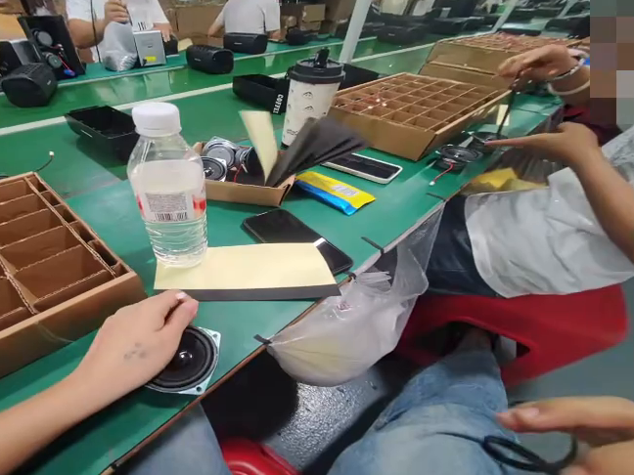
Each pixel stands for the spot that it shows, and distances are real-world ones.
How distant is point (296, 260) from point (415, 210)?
0.828ft

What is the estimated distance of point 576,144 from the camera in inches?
24.18

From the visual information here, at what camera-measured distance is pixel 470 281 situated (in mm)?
763

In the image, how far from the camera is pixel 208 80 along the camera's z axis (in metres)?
1.210

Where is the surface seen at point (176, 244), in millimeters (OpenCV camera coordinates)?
(-139, 9, 281)

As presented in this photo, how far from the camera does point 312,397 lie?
91.9 cm

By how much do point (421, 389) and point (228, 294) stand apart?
63.7 centimetres

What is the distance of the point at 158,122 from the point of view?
186mm

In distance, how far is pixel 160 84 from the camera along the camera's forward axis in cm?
119.7

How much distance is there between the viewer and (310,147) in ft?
1.417

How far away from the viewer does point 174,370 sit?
23.2 cm

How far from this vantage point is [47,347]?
211 mm

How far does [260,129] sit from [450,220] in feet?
1.763

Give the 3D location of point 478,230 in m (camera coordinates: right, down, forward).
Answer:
(0.313, -0.021, 0.753)

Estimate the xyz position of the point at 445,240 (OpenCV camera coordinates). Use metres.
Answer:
(0.260, 0.007, 0.770)

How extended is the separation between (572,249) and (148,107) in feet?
2.488
